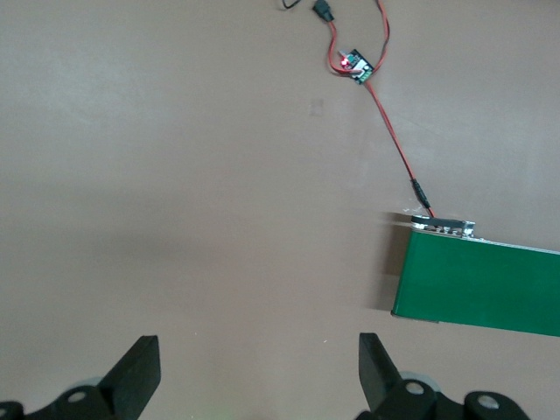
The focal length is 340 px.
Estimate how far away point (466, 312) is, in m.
0.580
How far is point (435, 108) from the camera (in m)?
0.589
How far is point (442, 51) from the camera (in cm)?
57.3
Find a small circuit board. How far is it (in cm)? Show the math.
Position in the image: (353, 60)
Edge pixels: (345, 52), (368, 78)
Span in pixels = sqrt((368 - 345)^2 + (78 - 52)^2) = 35 px
Real span: about 5.7 cm
Depth = focal length * real span / span in pixels = 340 * 5.7 / 35 = 55.4 cm
